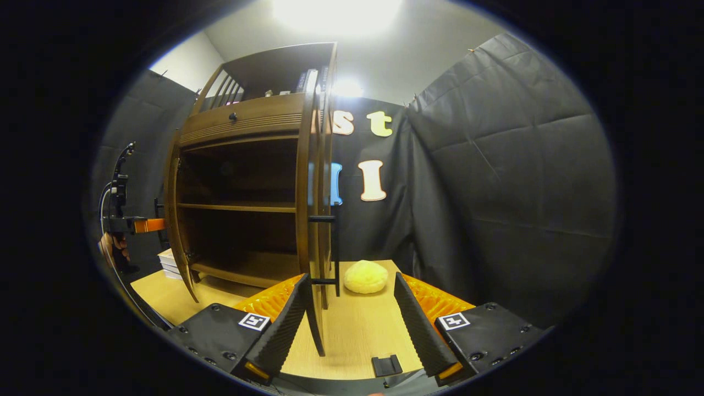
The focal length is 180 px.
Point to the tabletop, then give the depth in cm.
(352, 330), 37.3 cm
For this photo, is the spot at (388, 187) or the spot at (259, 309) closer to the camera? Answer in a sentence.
The spot at (259, 309) is closer to the camera.
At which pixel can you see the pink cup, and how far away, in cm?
There isn't a pink cup in this view.
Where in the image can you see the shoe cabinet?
(242, 181)
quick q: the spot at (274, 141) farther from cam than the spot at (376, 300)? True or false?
False
